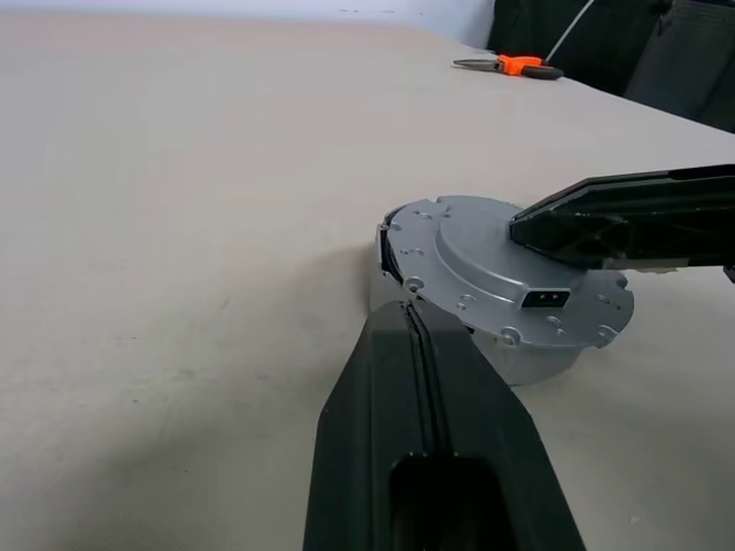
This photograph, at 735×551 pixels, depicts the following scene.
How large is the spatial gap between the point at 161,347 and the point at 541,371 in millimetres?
127

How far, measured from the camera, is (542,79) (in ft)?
2.035

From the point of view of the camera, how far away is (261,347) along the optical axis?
0.517 ft

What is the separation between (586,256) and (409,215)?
0.219 feet

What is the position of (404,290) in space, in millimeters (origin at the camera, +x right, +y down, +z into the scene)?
(13, 4, 150)

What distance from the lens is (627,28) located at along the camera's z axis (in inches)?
33.62

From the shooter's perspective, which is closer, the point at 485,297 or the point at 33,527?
the point at 33,527

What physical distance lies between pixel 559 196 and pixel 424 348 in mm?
106

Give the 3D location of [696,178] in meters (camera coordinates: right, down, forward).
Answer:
(0.098, -0.029, 0.133)

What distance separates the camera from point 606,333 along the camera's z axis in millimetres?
144

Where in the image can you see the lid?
(505, 282)

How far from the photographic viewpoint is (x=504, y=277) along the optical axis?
0.147m

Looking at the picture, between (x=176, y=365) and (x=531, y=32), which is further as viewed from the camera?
(x=531, y=32)

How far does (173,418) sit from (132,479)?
0.77 inches

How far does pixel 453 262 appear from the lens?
15.6cm

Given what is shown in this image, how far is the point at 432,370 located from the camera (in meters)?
0.069

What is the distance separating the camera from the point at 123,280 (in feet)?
0.570

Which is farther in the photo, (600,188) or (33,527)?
(600,188)
